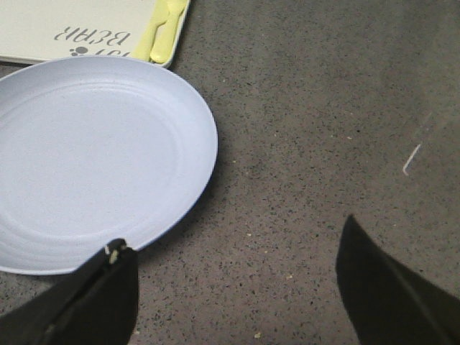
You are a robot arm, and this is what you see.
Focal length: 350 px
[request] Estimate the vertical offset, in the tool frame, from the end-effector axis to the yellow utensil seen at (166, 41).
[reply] The gripper's vertical error to the yellow utensil seen at (166, 41), expressed in its own frame, is 0.059 m up.
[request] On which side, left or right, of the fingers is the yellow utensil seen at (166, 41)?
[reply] With respect to the fingers, the yellow utensil seen at (166, 41) is located on the left.
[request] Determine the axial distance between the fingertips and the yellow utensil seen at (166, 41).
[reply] The approach-axis offset between the TCP and the yellow utensil seen at (166, 41) is 0.343 m.
